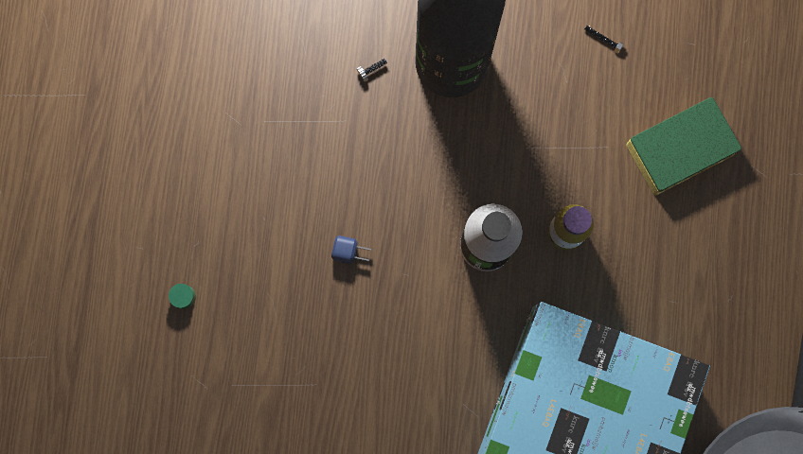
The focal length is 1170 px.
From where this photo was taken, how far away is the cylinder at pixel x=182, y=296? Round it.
1.3 metres
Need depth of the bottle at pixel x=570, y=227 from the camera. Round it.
1.3 metres
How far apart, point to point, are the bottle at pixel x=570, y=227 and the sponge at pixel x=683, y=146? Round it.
0.2 metres
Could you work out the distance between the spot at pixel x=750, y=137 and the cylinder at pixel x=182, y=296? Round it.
0.7 metres
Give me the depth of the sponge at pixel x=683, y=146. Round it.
1.4 metres
